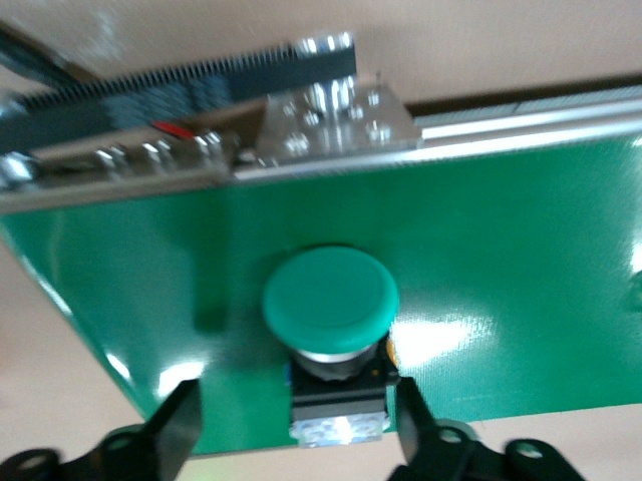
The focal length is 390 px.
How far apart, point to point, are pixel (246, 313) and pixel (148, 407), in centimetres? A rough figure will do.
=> 8cm
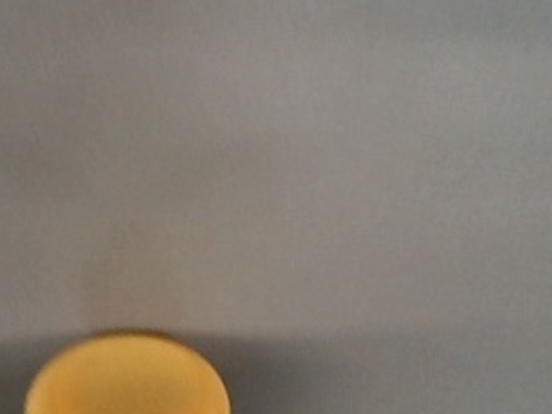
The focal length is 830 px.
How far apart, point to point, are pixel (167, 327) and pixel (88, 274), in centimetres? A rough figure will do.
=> 2cm
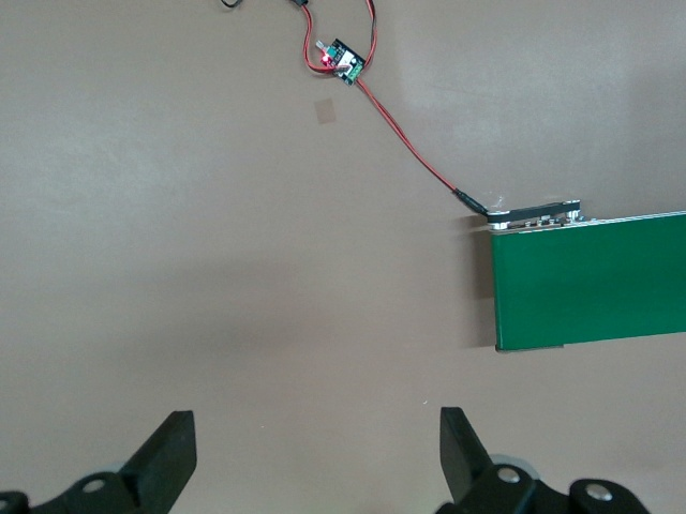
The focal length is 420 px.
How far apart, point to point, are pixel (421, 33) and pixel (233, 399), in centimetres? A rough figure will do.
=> 57cm
